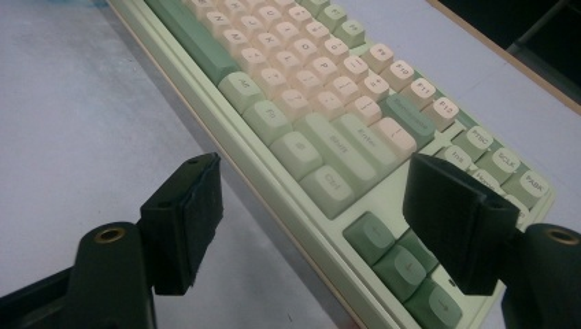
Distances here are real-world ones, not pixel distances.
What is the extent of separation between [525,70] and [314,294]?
1.512ft

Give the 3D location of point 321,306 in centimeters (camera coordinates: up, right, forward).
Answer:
(-6.4, 1.4, 13.4)

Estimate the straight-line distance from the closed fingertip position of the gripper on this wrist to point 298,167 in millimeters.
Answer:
30

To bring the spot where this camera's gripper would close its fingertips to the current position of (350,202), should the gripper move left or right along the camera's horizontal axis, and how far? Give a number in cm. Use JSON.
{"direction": "right", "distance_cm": 1.9}

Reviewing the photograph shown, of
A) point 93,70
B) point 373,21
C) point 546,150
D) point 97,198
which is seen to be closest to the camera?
point 97,198

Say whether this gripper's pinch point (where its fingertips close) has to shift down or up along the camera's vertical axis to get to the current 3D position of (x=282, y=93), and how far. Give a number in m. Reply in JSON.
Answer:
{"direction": "up", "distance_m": 0.045}

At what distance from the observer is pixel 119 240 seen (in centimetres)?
6.4

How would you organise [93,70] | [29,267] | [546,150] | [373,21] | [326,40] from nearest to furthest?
[29,267], [93,70], [326,40], [546,150], [373,21]

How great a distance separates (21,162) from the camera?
0.130 metres

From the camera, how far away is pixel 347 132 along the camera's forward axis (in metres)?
0.160

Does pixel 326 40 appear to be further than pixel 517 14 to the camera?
No

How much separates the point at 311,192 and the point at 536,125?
0.285 meters

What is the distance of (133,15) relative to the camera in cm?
18.2

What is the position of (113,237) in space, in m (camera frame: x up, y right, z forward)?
(-0.017, -0.040, 0.066)

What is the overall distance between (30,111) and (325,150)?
0.146 meters

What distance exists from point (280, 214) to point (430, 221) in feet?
0.240

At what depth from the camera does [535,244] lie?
6.1cm

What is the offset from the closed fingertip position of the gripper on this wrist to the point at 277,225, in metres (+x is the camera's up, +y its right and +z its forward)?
(-0.024, -0.015, 0.037)

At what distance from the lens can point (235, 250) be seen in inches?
5.38

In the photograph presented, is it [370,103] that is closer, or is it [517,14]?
[370,103]

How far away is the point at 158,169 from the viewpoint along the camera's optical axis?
0.148 meters

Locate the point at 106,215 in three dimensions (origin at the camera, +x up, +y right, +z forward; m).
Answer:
(-0.022, -0.080, 0.128)

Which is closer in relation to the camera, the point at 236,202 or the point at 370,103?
the point at 236,202

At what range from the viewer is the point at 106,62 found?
177 mm

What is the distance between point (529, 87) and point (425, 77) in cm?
21.6

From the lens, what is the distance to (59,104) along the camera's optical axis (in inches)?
5.97

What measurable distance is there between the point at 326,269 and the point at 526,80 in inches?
14.56
